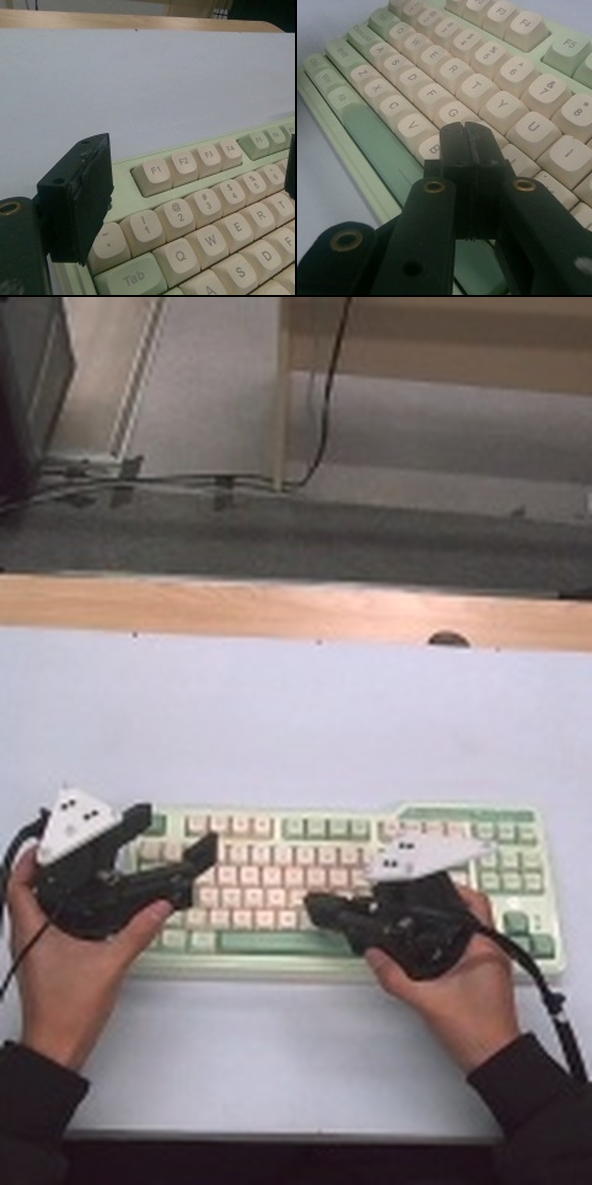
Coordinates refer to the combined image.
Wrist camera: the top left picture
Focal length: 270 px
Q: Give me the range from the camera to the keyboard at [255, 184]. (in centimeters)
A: 15.7 cm
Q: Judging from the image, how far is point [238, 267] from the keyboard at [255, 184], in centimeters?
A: 5.3 cm
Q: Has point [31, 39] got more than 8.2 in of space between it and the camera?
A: yes
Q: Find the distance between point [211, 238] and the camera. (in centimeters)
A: 13.1 cm
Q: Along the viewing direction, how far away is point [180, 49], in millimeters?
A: 352 mm
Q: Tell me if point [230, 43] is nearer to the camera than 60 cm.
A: yes
